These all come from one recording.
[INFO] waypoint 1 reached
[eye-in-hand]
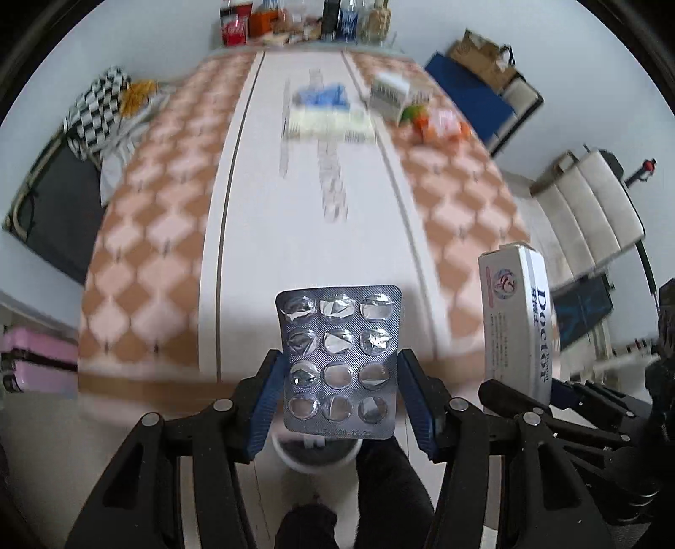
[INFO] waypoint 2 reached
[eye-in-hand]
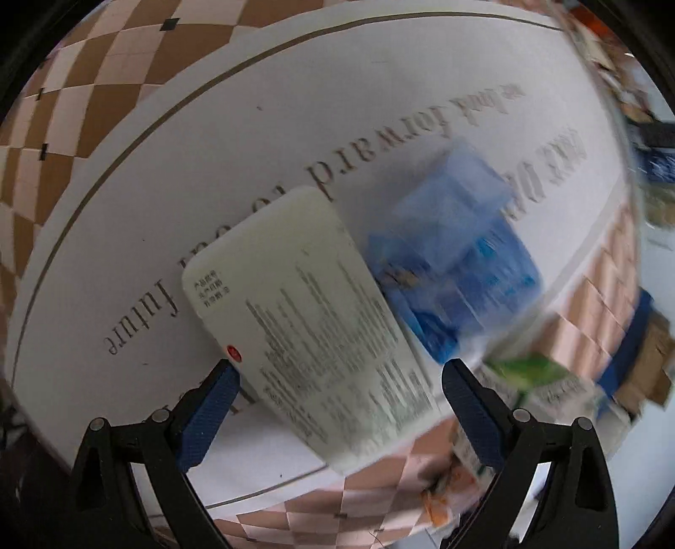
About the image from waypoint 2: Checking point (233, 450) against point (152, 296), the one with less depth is point (152, 296).
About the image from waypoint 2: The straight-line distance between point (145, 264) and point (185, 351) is 2 inches.
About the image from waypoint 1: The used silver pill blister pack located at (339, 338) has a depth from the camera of 4 inches.
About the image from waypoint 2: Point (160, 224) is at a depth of 4 inches.
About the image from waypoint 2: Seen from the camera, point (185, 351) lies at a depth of 4 inches.
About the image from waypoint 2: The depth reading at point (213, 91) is 3 inches.
